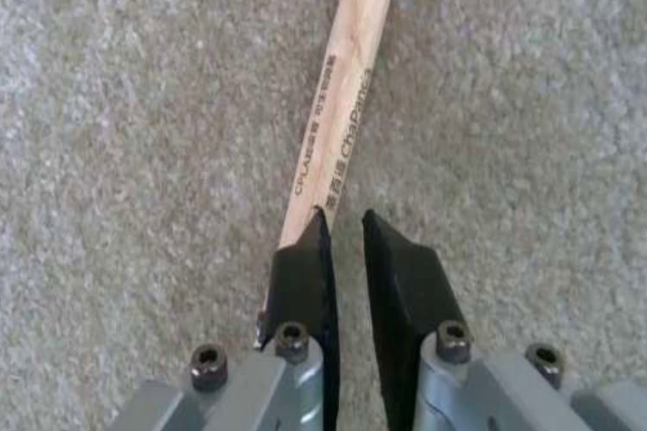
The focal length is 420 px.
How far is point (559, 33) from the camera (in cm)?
13.2
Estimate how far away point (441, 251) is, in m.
0.137
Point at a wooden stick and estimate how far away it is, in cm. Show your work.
Location: (331, 129)
Opposite edges: (317, 85), (365, 96)
Apparent span = √((365 − 317)² + (96 − 85)²) = 49 px
Real span ≈ 1.5 cm
Distance from the camera = focal length × real span ÷ apparent span = 420 × 1.5 ÷ 49 = 12.9 cm
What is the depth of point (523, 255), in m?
0.133
